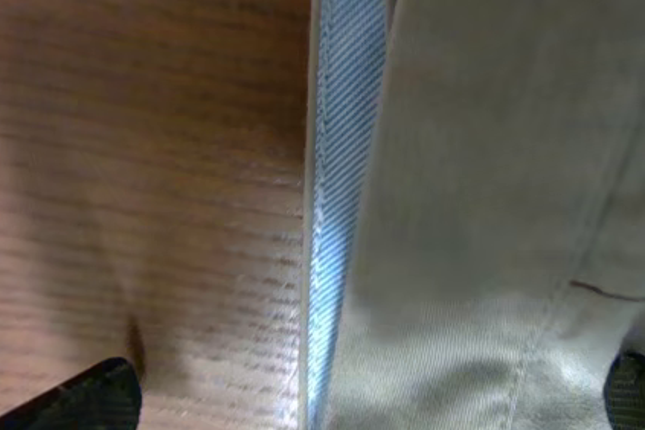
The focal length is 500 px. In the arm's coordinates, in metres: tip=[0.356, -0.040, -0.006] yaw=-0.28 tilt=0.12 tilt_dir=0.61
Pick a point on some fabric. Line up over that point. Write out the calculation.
Fabric: pixel (616, 153)
Spot straight below the gripper: (367, 368)
Error right in the picture ≈ 0.043 m
Error up in the picture ≈ 0.045 m
Picture right, in the arm's axes = (cos(yaw), sin(yaw)) = (cos(-0.28), sin(-0.28)) = (0.961, -0.276)
Picture up, in the arm's axes = (-sin(yaw), cos(yaw)) = (0.276, 0.961)
Move = error right × picture right + error up × picture up = 0.043 × (0.961, -0.276) + 0.045 × (0.276, 0.961) = (0.054, 0.031) m
Target = tip + move = (0.356, -0.040) + (0.054, 0.031) = (0.410, -0.009) m
Distance to move = √(0.054² + 0.031²) = 0.062 m
Lined up to begin with (within 0.02 m)? 0.062 ≥ 0.02, so no
